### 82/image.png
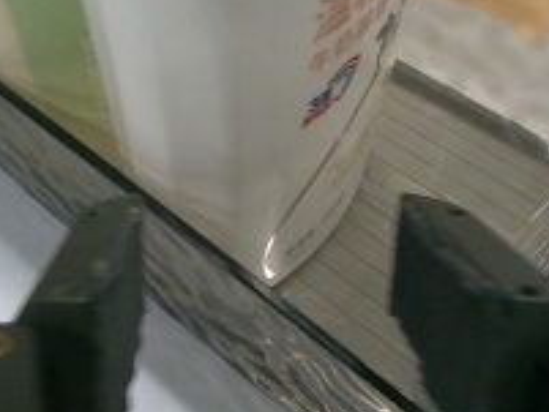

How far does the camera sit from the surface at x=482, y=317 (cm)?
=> about 7.6 centimeters
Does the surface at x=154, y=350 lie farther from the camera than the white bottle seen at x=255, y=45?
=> yes
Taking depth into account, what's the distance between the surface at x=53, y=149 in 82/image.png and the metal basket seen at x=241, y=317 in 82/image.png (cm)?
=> about 6.6 centimeters
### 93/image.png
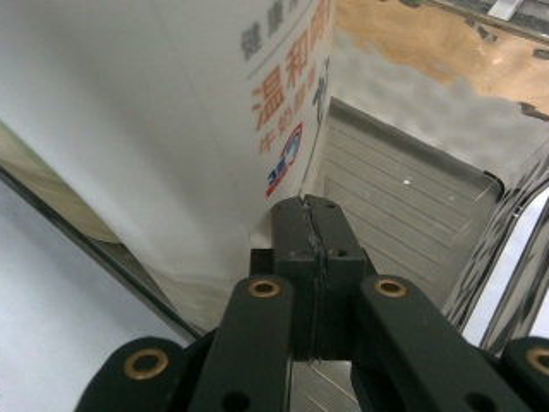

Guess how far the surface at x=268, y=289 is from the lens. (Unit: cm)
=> about 7.1 centimeters
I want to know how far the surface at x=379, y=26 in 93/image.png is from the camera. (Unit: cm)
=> about 16.9 centimeters
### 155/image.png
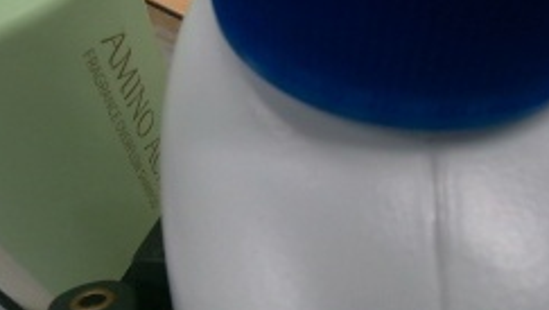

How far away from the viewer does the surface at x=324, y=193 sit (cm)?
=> about 6.1 centimeters
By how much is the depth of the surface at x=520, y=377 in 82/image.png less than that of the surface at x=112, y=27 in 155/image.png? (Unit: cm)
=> 3.6 centimeters
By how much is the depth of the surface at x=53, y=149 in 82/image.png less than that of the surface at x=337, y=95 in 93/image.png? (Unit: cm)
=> 6.8 centimeters
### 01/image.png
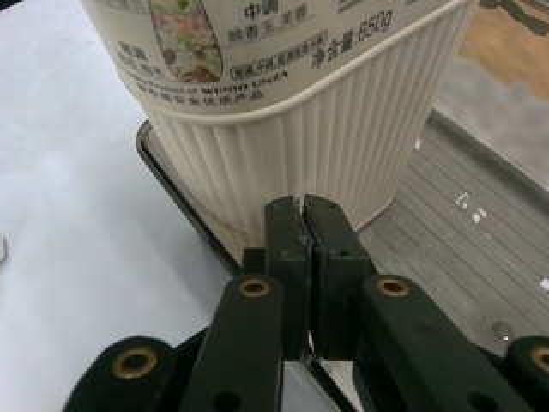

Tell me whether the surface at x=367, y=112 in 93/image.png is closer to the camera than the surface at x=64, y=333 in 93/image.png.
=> no
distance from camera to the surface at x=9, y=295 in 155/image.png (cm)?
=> about 17.0 centimeters
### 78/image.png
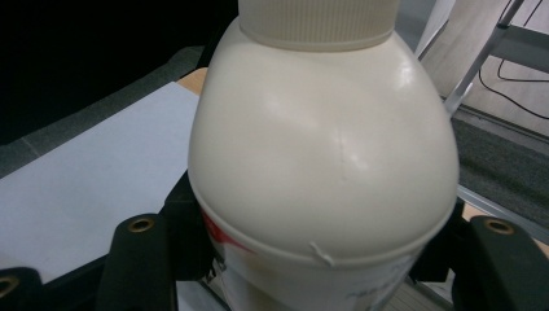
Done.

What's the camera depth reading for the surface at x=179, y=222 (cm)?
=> about 7.7 centimeters
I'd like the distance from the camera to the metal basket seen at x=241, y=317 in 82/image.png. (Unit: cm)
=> about 14.5 centimeters
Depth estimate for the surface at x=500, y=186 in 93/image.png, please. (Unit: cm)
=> about 18.8 centimeters
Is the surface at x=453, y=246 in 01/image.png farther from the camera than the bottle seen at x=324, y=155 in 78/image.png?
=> yes
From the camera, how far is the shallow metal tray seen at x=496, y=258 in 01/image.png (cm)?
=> about 17.4 centimeters
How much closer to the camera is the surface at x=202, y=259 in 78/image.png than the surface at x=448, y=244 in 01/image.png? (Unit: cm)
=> 9.8 centimeters
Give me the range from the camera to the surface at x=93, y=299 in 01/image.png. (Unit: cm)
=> about 17.9 centimeters
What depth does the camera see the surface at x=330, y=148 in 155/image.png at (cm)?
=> about 6.3 centimeters
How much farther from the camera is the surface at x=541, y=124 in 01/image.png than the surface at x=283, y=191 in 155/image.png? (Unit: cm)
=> 10.8 centimeters
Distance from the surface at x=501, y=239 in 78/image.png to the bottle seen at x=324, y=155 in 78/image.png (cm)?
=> about 4.7 centimeters
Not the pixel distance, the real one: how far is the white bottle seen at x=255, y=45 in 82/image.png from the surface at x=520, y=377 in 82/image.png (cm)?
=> about 6.5 centimeters
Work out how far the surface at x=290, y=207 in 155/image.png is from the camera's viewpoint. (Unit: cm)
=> about 6.2 centimeters
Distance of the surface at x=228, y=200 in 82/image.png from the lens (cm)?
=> about 13.7 centimeters
